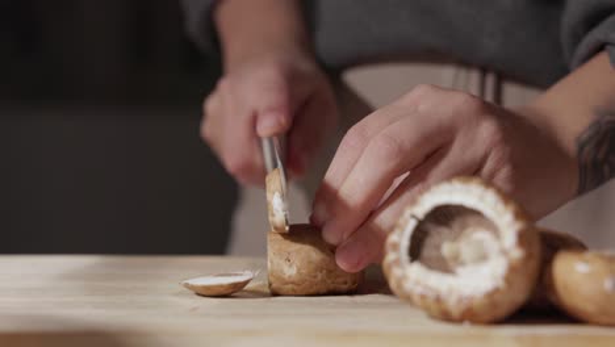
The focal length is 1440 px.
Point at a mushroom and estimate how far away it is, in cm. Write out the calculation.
Pixel: (463, 253)
Endpoints: (387, 243), (539, 262)
Apparent size = √((539 − 387)² + (262 − 243)²) = 153 px
True size ≈ 6.1 cm
Depth = focal length × true size / apparent size = 1440 × 6.1 / 153 = 57.4 cm
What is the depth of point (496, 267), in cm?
56.2
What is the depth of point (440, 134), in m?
0.663
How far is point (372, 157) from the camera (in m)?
0.647
